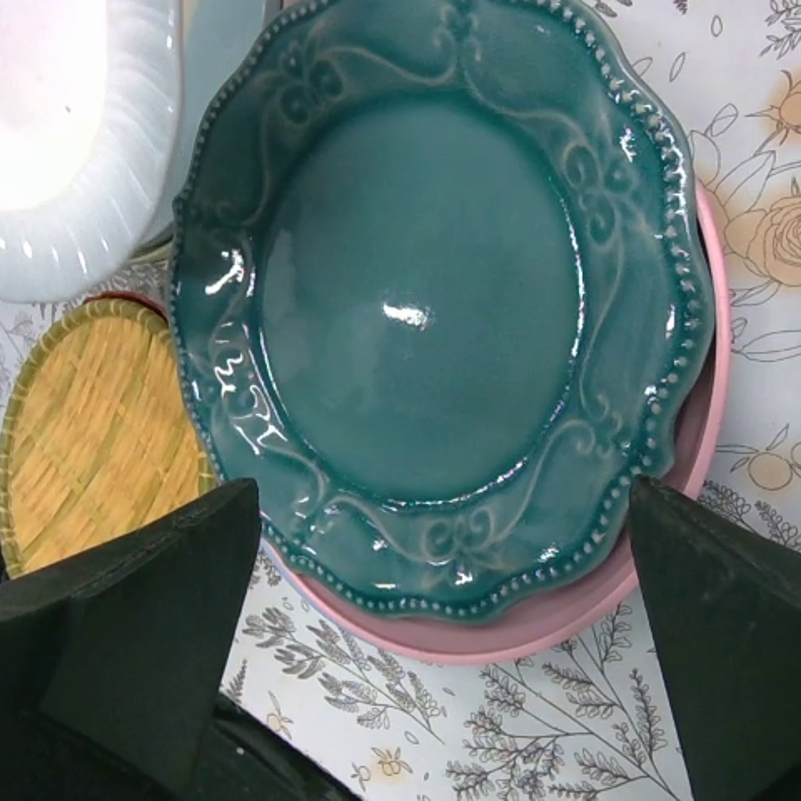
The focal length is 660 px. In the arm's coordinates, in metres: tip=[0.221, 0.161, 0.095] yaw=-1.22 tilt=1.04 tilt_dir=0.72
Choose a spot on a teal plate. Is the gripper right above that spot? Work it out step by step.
Teal plate: at (443, 312)
Where the gripper would land: (540, 482)
Gap right in the picture ≈ -0.031 m
Gap up in the picture ≈ 0.053 m
Picture right, in the arm's axes = (cos(yaw), sin(yaw)) = (cos(-1.22), sin(-1.22)) = (0.344, -0.939)
Picture up, in the arm's axes = (-sin(yaw), cos(yaw)) = (0.939, 0.344)
Move = gap right × picture right + gap up × picture up = -0.031 × (0.344, -0.939) + 0.053 × (0.939, 0.344) = (0.039, 0.047) m
Target = tip + move = (0.221, 0.161) + (0.039, 0.047) = (0.260, 0.208) m
Length of the move = √(0.039² + 0.047²) = 0.061 m
Lined up (within 0.02 m)? 0.061 ≥ 0.02, so no
